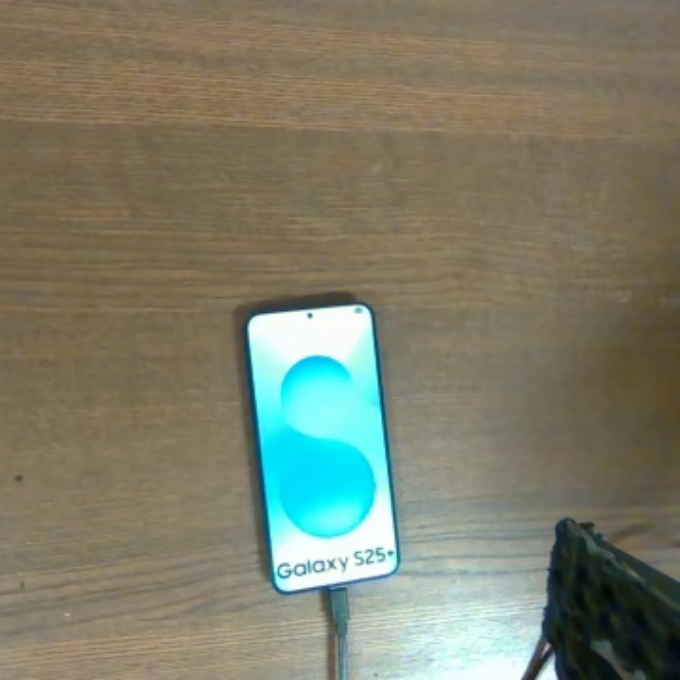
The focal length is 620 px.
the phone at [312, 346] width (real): 7.4 centimetres
